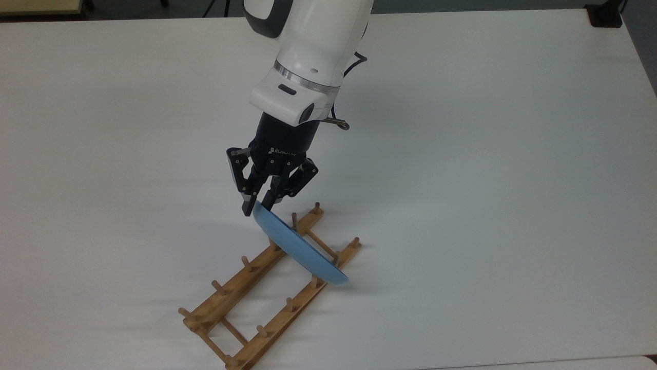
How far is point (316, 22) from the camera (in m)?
0.507
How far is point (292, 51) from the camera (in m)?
0.535
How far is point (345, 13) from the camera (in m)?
0.503
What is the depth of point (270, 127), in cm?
57.8
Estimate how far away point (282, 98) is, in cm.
51.0
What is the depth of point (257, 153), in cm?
60.2
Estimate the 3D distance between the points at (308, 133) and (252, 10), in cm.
16.6
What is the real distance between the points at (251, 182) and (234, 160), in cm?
6.2
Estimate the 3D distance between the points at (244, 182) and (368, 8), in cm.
27.2
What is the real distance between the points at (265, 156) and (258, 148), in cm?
1.7
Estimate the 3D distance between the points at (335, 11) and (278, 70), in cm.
9.7
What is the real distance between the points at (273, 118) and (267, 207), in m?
0.153
